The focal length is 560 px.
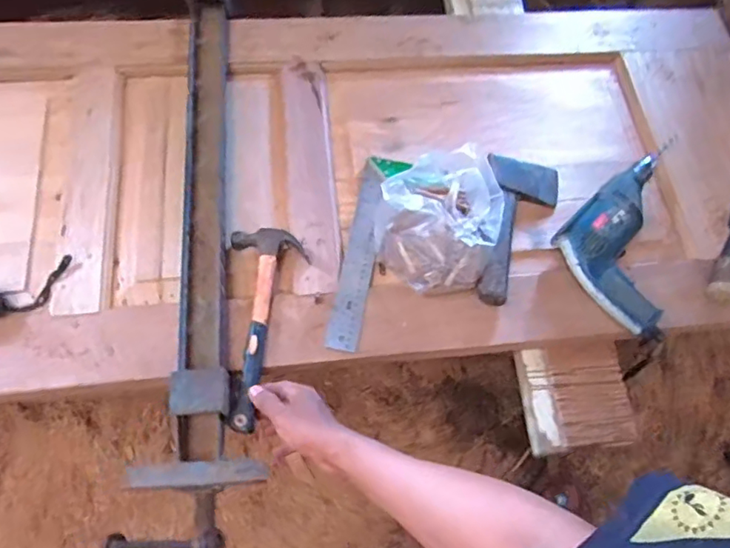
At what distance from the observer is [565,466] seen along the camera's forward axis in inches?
58.80

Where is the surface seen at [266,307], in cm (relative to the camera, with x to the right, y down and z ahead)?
(-12.9, 4.6, 74.4)

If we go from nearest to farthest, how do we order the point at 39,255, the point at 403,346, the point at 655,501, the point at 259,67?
the point at 655,501 < the point at 403,346 < the point at 39,255 < the point at 259,67

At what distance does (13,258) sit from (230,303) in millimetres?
310

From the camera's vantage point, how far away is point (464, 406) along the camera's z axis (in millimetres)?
1534

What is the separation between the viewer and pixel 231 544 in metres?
1.363

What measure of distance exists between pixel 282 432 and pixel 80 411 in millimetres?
1073

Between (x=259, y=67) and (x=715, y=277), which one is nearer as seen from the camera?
(x=715, y=277)

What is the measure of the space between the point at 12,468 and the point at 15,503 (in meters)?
0.085

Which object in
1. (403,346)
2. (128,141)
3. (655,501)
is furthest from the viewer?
(128,141)

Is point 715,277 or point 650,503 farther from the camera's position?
point 715,277

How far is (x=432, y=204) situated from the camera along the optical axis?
738 millimetres

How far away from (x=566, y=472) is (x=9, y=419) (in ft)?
4.813

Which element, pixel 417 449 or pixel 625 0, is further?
pixel 625 0

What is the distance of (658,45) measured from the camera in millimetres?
1037

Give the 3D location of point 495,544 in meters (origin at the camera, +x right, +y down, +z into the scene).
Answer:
(0.096, 0.198, 0.394)

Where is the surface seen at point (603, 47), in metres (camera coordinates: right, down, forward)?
(0.433, -0.408, 1.026)

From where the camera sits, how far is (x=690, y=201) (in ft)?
2.789

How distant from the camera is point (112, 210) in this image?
0.830 meters

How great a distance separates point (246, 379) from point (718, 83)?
95.9 centimetres

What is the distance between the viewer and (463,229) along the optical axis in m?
0.736

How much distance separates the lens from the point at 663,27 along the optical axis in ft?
3.441

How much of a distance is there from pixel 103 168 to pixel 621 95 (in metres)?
0.856
